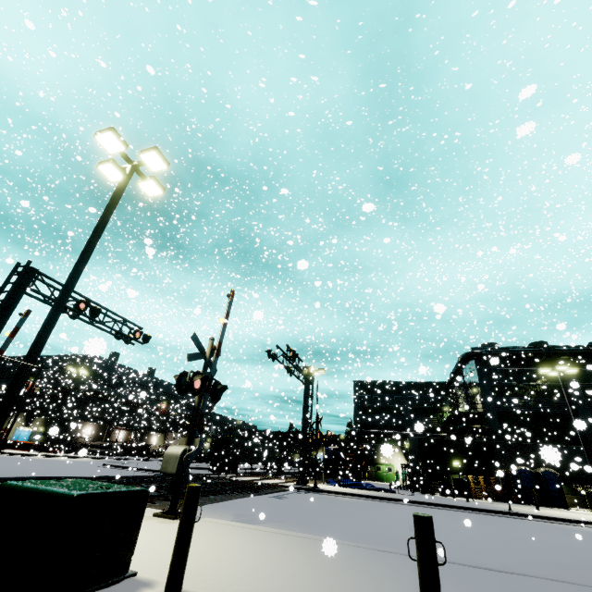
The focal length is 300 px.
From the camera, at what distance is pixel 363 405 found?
166ft

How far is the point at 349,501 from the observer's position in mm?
17766

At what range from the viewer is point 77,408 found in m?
47.7

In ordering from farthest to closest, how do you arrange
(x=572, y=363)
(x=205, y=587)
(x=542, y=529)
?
(x=572, y=363)
(x=542, y=529)
(x=205, y=587)

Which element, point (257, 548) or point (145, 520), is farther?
point (145, 520)

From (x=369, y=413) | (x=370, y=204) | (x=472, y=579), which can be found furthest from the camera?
(x=369, y=413)

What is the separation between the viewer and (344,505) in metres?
15.9

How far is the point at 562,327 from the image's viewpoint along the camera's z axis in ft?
19.8

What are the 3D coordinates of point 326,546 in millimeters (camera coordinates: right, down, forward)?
(335, 2785, 3295)

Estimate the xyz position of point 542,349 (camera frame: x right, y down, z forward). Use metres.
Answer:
(26.18, 5.65, 31.44)

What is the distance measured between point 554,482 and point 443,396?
854 inches

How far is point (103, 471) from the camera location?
74.7ft

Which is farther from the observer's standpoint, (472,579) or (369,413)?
(369,413)

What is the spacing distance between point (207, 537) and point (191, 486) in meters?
3.38

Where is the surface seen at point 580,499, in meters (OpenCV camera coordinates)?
(25.37, 18.20, 26.41)

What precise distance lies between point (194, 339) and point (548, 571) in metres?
11.3

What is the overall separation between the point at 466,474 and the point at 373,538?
27541 mm

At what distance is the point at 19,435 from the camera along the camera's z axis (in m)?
45.3

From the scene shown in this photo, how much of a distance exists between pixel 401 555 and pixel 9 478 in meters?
15.3

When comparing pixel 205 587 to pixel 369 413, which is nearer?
pixel 205 587

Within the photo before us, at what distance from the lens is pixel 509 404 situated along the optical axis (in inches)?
1234

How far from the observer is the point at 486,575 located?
5555mm

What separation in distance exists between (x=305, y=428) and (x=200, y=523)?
59.1 feet
